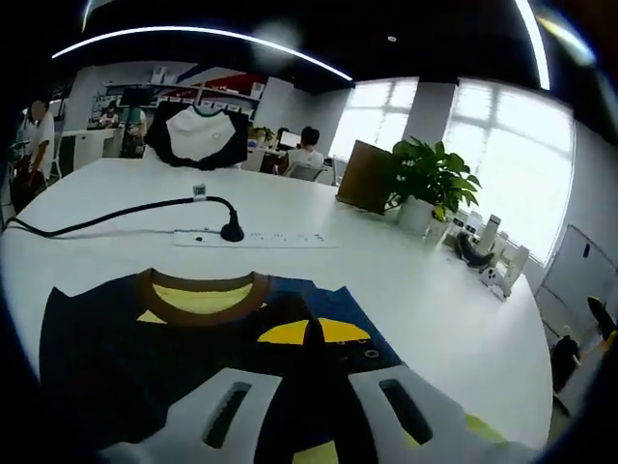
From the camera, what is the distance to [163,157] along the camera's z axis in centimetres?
58.7

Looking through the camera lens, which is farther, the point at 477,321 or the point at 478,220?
the point at 478,220

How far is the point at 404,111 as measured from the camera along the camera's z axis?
2.55 metres

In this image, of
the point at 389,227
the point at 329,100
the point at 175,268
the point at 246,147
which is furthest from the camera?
the point at 329,100

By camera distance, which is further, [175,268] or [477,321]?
[477,321]

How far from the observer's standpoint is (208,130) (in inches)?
28.16

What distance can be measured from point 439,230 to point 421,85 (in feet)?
9.33

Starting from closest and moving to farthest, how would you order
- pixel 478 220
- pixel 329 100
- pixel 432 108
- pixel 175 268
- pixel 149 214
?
1. pixel 175 268
2. pixel 149 214
3. pixel 478 220
4. pixel 432 108
5. pixel 329 100

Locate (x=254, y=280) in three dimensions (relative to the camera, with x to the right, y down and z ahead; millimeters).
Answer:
(-69, 58, 216)

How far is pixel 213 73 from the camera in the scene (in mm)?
3303

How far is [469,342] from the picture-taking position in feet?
0.67

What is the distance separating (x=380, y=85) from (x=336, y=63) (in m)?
0.95

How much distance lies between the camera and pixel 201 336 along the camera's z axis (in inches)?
4.84

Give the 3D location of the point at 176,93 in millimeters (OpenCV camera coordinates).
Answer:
(-3216, -3122, 3018)

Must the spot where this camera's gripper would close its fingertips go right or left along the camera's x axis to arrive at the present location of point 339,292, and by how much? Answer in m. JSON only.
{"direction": "right", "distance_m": 0.030}

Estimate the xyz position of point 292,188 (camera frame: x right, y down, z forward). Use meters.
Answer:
(-0.089, -0.148, 0.733)

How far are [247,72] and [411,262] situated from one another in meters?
5.40

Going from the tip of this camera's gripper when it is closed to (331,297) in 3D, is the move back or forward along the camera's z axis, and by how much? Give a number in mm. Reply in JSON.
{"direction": "forward", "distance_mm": 102}

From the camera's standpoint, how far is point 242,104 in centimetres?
385.0

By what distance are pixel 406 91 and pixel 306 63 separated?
219.8 centimetres

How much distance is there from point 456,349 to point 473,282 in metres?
0.36

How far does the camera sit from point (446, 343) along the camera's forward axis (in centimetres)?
19.7

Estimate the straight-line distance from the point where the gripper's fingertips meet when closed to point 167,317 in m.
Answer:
0.13

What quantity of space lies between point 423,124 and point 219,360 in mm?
3019

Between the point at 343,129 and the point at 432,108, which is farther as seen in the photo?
the point at 343,129

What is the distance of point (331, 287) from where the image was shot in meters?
0.26

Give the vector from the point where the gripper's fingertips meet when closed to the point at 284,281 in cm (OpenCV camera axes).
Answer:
(-3.5, 1.1, 10.5)
